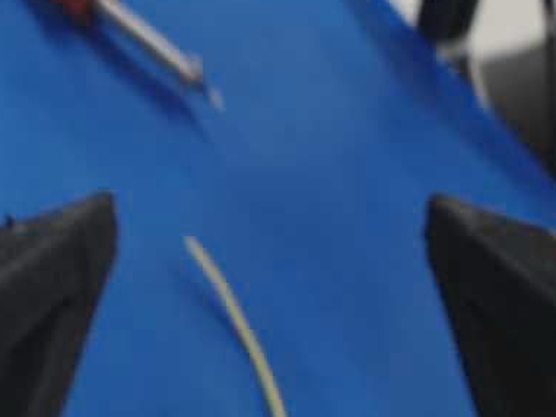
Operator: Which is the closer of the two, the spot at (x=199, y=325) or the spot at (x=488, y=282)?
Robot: The spot at (x=488, y=282).
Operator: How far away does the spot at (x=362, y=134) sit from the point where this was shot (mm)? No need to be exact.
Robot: 406 mm.
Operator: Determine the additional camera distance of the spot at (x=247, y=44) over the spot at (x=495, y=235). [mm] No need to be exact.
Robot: 313 mm.
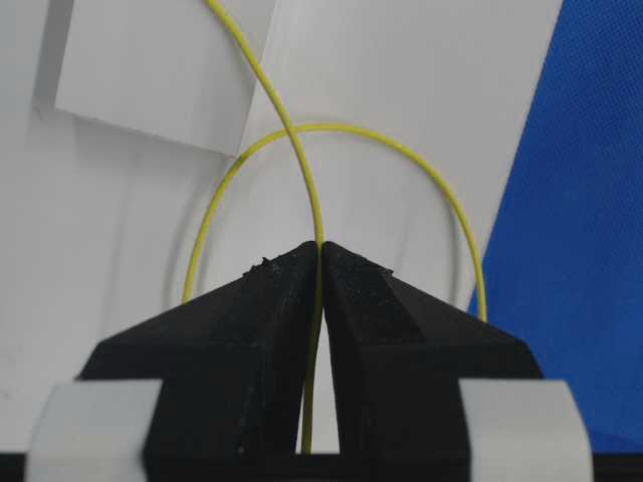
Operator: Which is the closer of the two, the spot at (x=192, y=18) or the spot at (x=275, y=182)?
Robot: The spot at (x=192, y=18).
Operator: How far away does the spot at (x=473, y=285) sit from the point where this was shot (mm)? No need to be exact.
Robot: 222 mm.
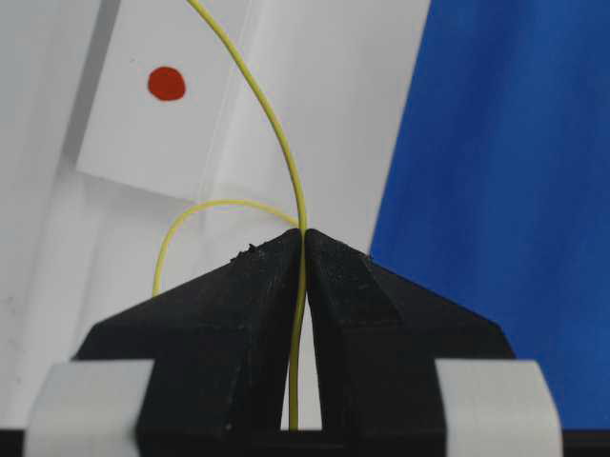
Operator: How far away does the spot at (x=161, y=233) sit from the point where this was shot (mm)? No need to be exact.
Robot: 285 mm.
